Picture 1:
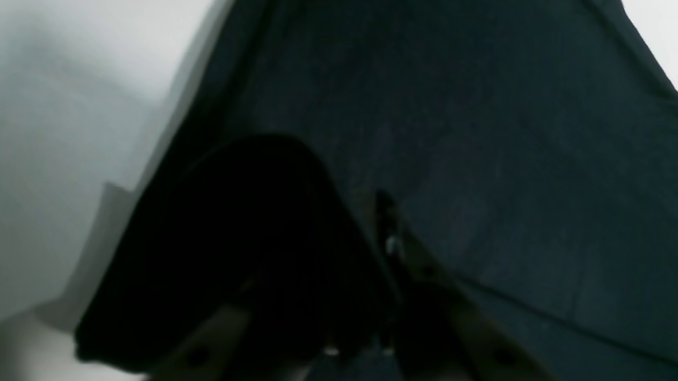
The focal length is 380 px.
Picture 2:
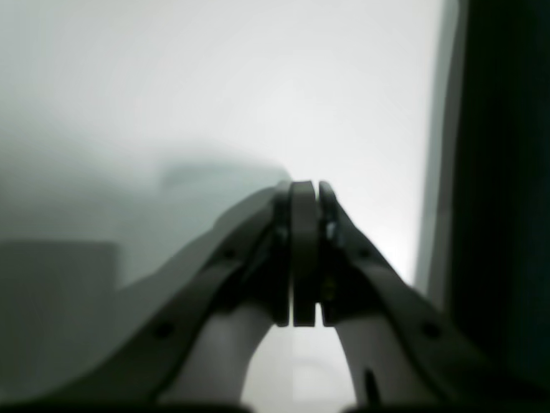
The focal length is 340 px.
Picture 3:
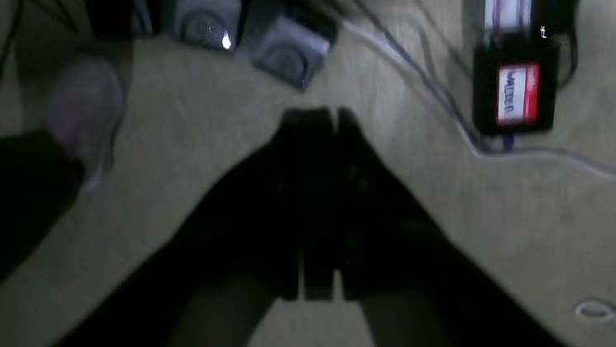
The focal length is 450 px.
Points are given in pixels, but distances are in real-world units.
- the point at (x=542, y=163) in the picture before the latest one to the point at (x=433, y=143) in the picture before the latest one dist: 5.4 cm
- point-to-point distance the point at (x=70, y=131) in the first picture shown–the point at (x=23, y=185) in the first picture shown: 2.2 cm
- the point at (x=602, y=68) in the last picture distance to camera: 61.4 cm
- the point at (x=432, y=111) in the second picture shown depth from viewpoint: 13.9 cm
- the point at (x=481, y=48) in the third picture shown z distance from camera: 57.9 cm
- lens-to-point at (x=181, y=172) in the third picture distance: 78.5 cm
